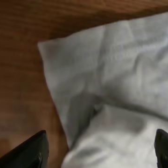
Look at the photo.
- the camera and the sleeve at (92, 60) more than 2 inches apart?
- Yes.
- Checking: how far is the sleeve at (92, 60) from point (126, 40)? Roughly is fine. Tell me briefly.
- Approximately 1 inch.
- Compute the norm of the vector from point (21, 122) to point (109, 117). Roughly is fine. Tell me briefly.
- I get 2 inches.
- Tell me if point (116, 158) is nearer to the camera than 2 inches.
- No.
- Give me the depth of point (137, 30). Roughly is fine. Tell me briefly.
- Around 4 inches.
